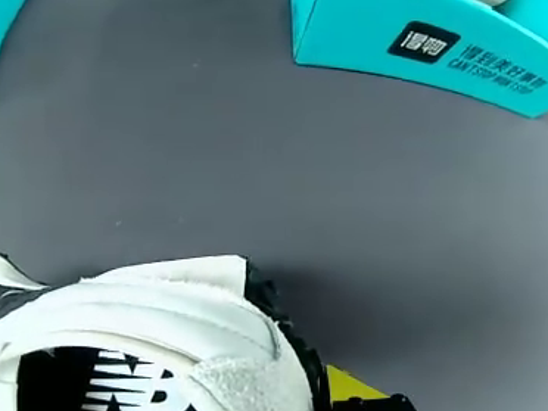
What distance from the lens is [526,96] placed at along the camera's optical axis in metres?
0.285

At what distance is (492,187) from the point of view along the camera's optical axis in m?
0.301

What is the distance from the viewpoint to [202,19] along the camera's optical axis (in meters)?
0.295

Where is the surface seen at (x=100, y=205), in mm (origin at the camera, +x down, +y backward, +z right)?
(-5, -252, -158)

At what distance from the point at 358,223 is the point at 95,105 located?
0.286 m

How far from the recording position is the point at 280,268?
0.259 m

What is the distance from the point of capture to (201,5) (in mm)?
299

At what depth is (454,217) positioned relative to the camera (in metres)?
0.287

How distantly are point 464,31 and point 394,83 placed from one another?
0.351ft

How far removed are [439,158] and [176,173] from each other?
265mm

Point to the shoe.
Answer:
(108, 377)

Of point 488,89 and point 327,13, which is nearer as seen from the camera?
point 327,13

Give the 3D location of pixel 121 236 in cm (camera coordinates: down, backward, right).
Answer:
(2.3, -24.9, -13.5)

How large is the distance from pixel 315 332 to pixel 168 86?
0.270 meters

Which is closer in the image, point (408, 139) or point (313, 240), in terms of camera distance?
point (313, 240)

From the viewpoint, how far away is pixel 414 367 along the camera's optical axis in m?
0.255

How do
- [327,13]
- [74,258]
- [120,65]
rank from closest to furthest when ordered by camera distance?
[327,13], [74,258], [120,65]

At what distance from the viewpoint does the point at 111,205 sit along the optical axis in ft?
0.829
